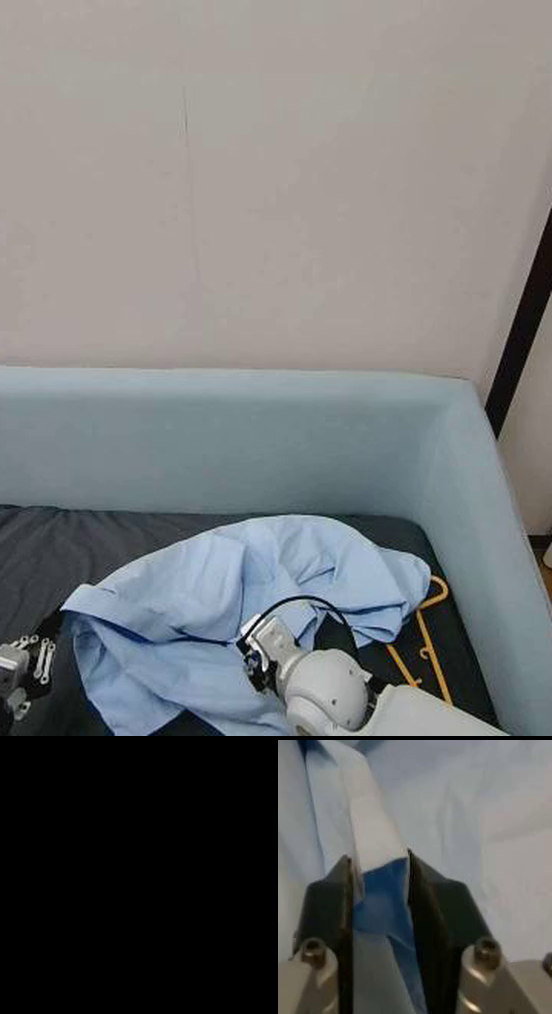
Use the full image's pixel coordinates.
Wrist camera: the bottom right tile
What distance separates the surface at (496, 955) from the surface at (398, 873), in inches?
It comes to 2.4 inches.

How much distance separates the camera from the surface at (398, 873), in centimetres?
Looks like 14.8 centimetres.

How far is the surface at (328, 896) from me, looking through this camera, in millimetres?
That's 115 millimetres.

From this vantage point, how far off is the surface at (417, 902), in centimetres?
Estimated at 13.7 centimetres.

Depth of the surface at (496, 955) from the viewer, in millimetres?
Somewhere near 96 millimetres.

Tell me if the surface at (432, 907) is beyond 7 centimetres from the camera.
Yes.

